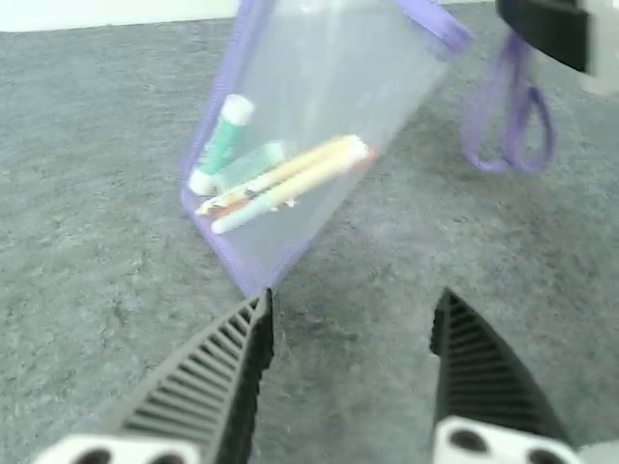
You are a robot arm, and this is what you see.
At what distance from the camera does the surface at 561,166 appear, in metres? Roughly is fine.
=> 0.44 metres
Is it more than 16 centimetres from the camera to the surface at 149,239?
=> yes
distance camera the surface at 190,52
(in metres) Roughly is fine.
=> 0.45 metres
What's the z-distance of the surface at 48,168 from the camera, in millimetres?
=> 352 millimetres
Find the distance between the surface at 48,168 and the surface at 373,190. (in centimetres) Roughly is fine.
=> 27 centimetres
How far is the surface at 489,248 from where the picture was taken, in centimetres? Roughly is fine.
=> 38 centimetres
